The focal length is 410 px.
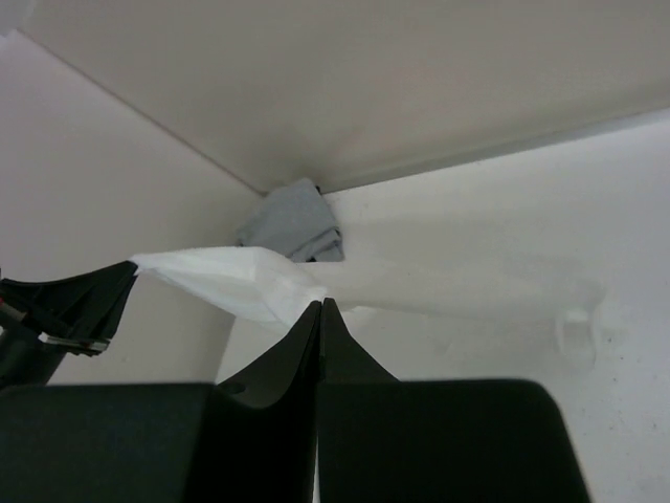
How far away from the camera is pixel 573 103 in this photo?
52.5 cm

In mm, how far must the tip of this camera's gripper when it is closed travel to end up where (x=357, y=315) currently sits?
527

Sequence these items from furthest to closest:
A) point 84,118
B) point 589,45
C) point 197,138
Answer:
point 197,138 > point 84,118 > point 589,45

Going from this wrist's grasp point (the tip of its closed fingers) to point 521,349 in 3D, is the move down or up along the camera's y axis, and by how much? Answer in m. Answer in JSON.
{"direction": "down", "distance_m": 0.091}

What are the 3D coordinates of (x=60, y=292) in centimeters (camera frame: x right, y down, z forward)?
(-26.7, 3.6, 39.3)

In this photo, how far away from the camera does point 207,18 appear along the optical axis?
21.49 inches

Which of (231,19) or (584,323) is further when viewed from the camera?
(231,19)

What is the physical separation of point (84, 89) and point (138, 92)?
98 mm

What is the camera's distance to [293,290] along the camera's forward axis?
25.4 centimetres

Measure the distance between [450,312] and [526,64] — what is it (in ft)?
1.061

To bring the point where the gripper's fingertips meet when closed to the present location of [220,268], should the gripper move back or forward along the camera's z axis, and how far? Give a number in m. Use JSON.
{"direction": "forward", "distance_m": 0.163}

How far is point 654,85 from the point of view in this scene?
47.2 cm

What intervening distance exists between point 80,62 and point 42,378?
58.5 cm

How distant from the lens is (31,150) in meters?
0.684

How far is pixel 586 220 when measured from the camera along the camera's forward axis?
1.615 ft

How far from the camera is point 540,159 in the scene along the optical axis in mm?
567

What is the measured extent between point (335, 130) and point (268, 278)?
50.2cm

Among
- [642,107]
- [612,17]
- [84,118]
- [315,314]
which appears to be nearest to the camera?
[315,314]

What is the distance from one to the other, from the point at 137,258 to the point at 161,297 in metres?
0.483

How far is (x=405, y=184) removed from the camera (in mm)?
717

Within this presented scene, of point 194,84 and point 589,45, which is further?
point 194,84

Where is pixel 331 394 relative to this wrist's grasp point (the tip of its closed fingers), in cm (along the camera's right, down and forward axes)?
(0.5, -0.8, -11.6)

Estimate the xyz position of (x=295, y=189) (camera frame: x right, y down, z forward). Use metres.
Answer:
(-0.082, -0.132, 0.822)

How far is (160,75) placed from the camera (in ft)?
2.266

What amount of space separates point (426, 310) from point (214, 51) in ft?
1.605

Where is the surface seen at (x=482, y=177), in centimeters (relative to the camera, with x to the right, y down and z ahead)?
(21.9, -11.7, 61.9)

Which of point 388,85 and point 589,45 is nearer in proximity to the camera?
point 589,45
